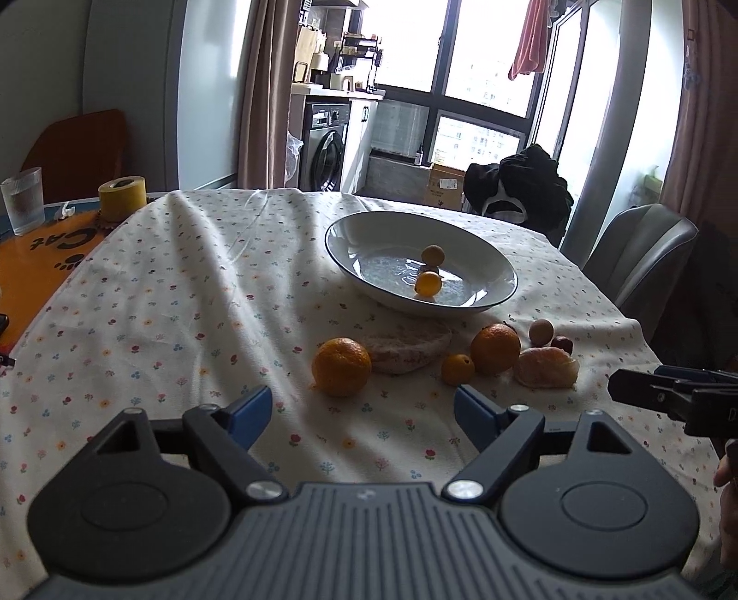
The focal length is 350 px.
The tiny orange fruit near x=457, y=369 has a depth from the camera of 0.242 m.
The bench near x=152, y=296 lies at roughly 0.275 m from the camera.
For the yellow tape roll near x=122, y=196 versus the tan round fruit near x=540, y=331, closer to the camera is the tan round fruit.
In this image, the depth of the spot at pixel x=225, y=382 is roughly 0.217 m.
